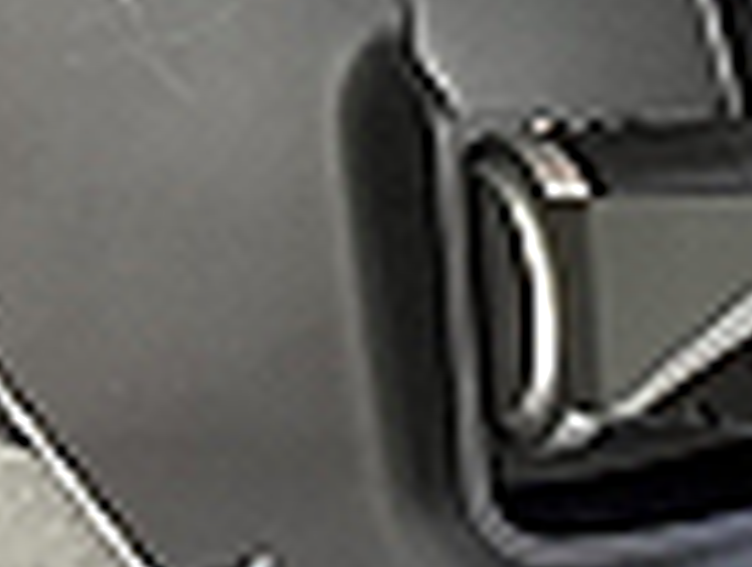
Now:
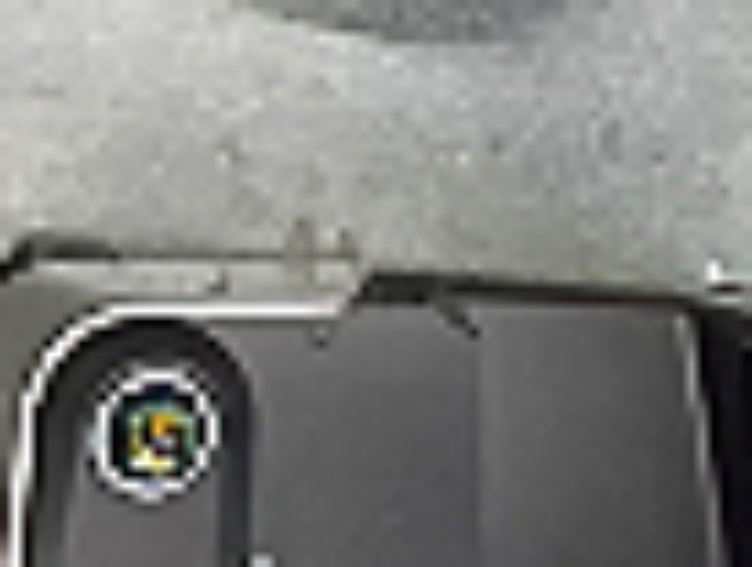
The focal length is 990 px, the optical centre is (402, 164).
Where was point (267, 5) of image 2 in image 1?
out of view
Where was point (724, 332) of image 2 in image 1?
out of view
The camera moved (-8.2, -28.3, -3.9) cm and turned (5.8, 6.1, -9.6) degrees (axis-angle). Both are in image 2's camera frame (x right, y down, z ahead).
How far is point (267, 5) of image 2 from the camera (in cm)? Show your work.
In image 1: out of view, so can't triangulate
Estimated depth ≈ 78.1 cm
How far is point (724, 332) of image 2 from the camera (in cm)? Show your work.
In image 1: out of view, so can't triangulate
Estimated depth ≈ 63.9 cm
